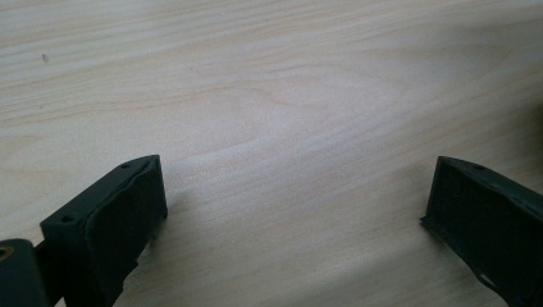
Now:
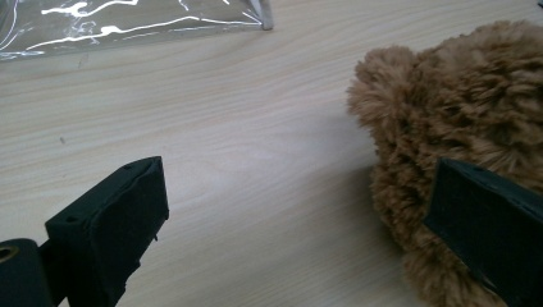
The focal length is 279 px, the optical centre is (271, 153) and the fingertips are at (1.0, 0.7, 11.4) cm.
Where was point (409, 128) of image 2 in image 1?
out of view
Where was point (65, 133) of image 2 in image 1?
[51, 49]
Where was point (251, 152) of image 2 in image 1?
[330, 77]
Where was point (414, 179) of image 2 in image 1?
out of view
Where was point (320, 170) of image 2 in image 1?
[453, 107]
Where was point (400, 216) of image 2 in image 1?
out of view
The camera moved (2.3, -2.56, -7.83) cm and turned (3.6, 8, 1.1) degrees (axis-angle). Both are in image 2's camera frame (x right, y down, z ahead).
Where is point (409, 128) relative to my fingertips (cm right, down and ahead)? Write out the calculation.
In image 1: out of view, so can't triangulate
Depth by eye ≈ 12.7 cm
Right of the camera = (x - centre x) × depth / focal length = (409 - 271) × 12.7 / 279 = 6.3 cm
Down from the camera = (y - centre y) × depth / focal length = (128 - 153) × 12.7 / 279 = -1.1 cm
Offset = (right, down, depth) - fingertips = (6.3, -1.1, 12.7) - (1.0, 0.7, 11.4) = (5.3, -1.8, 1.3) cm
Is that point where the fingertips would close? no
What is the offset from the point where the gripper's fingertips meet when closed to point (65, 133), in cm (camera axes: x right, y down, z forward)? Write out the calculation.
In image 1: (51, 49)
Lens distortion: small
With the camera's turn undone = (51, 49) rotated by (-3.6, -8, -1.1) degrees = (-16, 61)
Disparity in x = -16 - 65 = -81 px
Pixels from centre = -16 - 271 = -287 px
Depth = (focal length × move right - pixels from centre × move ahead) / disparity = (279 × 2.3 - (-287) × (-7.83)) / (-81) = (641.7 - 2247.21) / (-81) = -1605.51 / (-81) = 19.8 cm
Right of the camera = (x - centre x) × depth / focal length = (65 - 271) × 19.8 / 279 = -14.6 cm
Down from the camera = (y - centre y) × depth / focal length = (133 - 153) × 19.8 / 279 = -1.4 cm
Offset = (right, down, depth) - fingertips = (-14.6, -1.4, 19.8) - (1.0, 0.7, 11.4) = (-15.6, -2.1, 8.4) cm
Is that point where the fingertips would close? no
